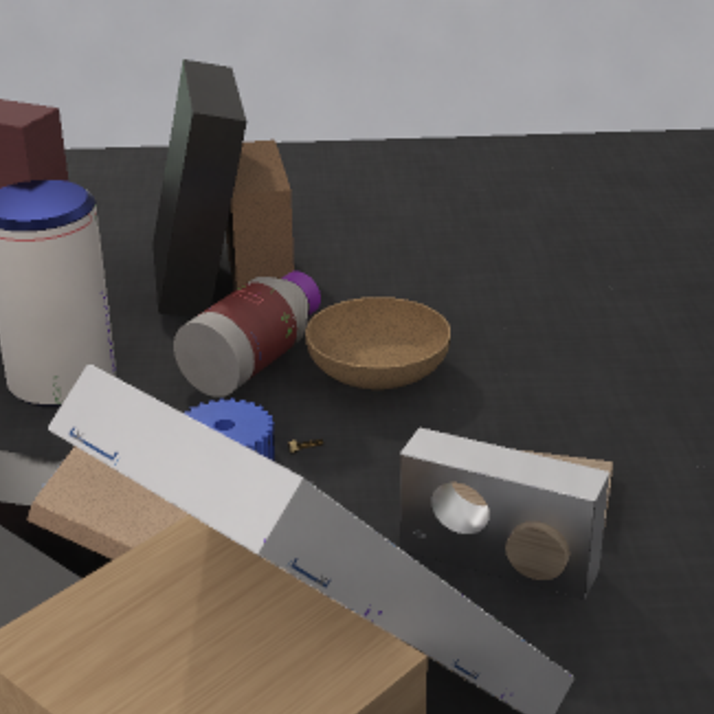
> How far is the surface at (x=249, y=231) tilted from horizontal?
90 deg
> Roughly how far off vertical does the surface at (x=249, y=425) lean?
90 deg
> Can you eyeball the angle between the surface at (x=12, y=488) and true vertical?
90 deg
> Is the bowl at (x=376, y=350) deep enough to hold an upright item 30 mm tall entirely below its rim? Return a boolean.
false
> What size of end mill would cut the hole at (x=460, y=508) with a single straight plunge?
30 mm
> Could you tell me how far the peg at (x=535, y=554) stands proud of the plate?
6 mm
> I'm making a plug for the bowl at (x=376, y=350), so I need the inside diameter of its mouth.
85 mm
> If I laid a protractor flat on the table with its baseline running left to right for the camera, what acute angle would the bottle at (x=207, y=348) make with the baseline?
58 deg
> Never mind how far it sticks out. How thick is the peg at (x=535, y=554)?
30 mm
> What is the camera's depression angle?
30 deg
